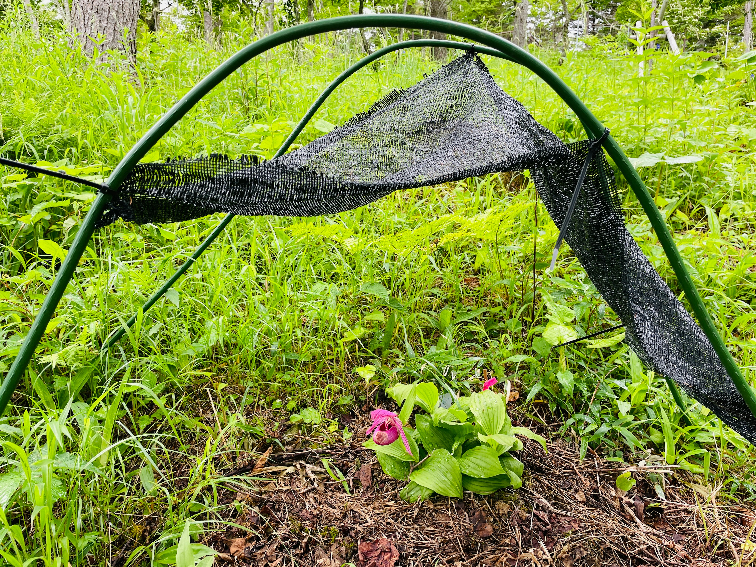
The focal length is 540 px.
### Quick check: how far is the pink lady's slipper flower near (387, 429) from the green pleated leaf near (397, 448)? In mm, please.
77 mm.

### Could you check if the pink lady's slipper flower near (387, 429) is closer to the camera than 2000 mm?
Yes.

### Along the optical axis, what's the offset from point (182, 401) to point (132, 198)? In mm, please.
-402 mm.

